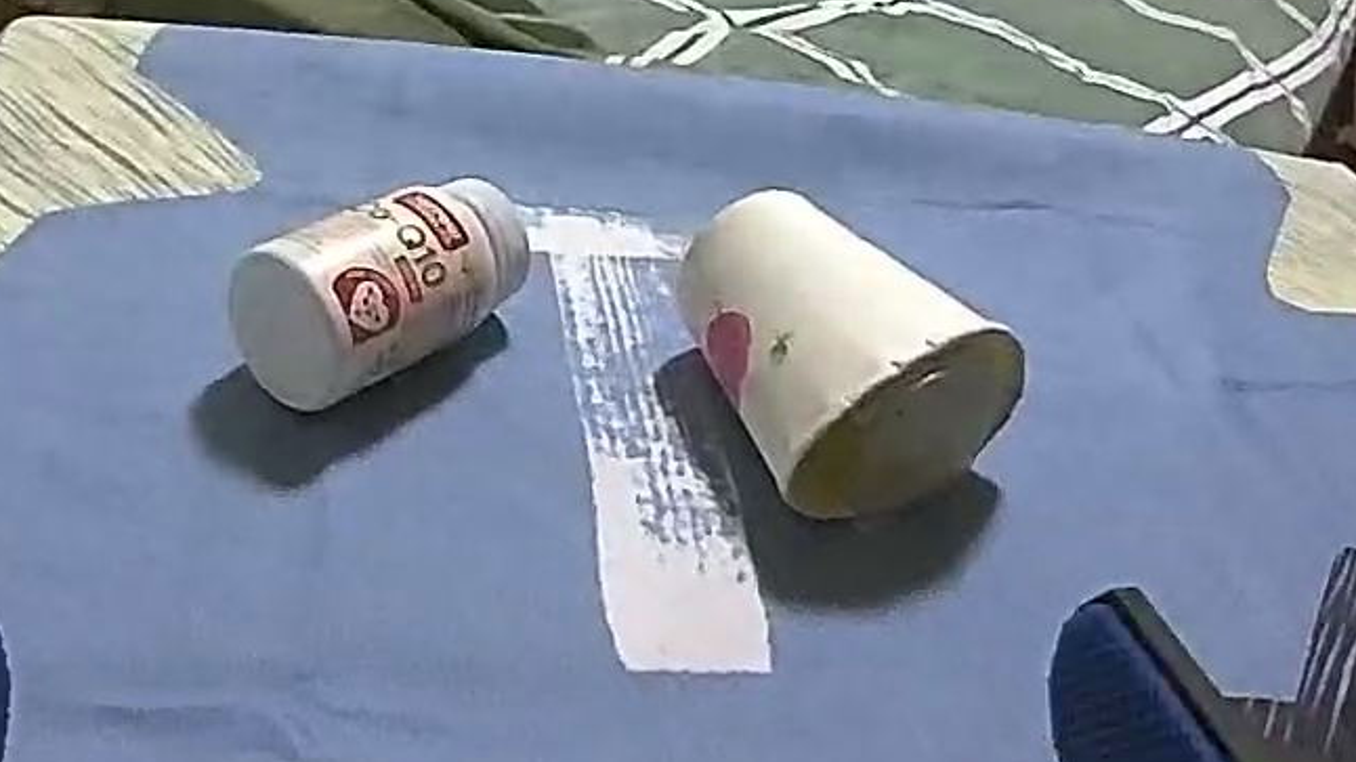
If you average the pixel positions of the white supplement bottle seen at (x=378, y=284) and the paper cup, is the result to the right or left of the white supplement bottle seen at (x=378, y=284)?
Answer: Right.
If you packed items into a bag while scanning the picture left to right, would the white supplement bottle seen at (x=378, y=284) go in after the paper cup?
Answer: No.
